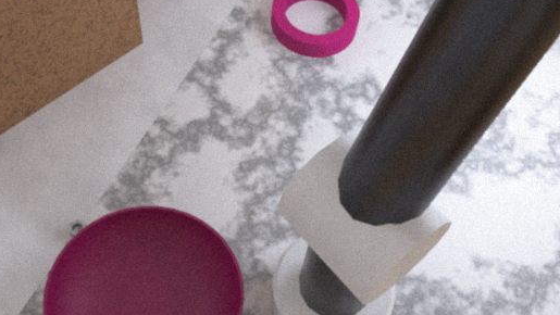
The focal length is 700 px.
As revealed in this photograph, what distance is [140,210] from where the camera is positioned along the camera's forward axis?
67.0 centimetres

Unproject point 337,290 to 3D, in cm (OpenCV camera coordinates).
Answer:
(4.8, 11.1, 57.9)

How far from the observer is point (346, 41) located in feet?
2.750

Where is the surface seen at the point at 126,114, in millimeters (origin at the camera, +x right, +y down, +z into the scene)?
(-169, -47, 778)

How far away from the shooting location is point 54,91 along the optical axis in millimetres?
771

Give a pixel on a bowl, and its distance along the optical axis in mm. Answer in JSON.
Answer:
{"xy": [142, 300], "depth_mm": 668}

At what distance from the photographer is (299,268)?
0.664 meters

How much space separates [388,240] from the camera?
1.579 feet

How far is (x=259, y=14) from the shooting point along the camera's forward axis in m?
0.868

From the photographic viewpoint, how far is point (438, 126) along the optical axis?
41.5cm

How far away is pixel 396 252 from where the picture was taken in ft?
1.568

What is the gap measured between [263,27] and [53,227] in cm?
34.5
